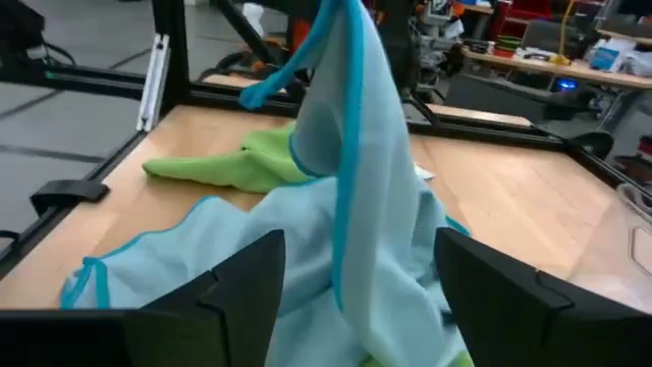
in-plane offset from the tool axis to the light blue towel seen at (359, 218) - 0.000 meters left, 0.007 meters up.
